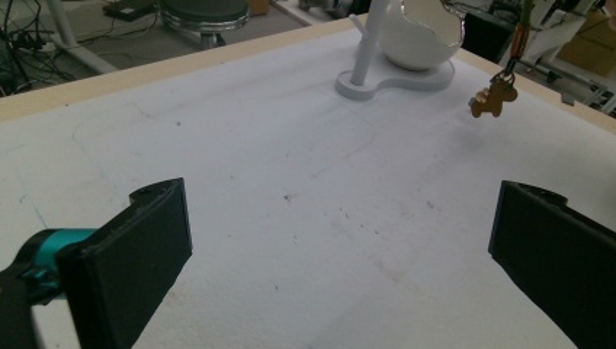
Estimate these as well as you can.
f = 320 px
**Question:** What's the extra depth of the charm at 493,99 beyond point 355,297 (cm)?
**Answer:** 16.5 cm.

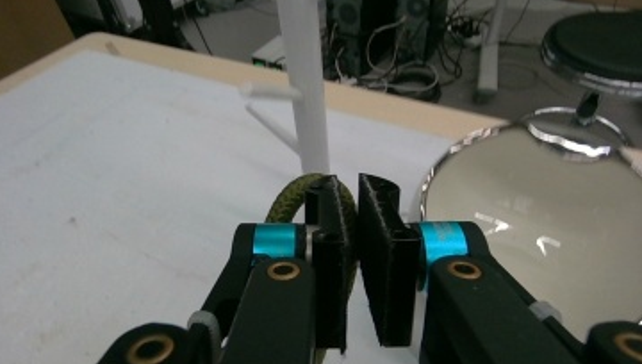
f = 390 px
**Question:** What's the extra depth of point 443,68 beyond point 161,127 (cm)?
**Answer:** 122.8 cm.

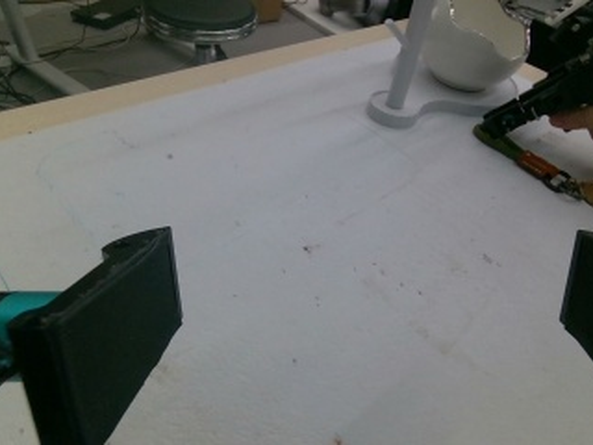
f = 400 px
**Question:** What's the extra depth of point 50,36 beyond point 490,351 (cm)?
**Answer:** 159.1 cm.

